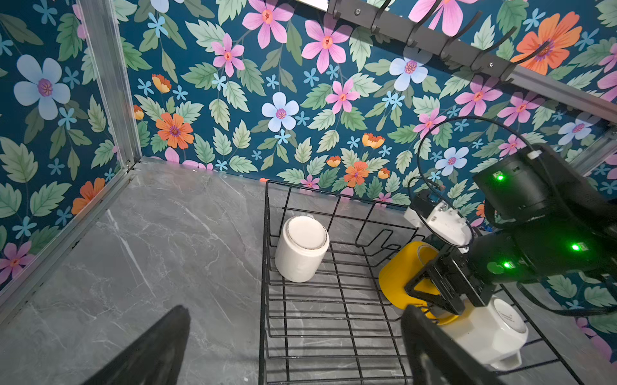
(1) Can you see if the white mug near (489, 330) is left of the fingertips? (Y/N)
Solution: N.
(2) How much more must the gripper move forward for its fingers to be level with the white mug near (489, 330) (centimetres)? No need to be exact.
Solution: It's 13 centimetres.
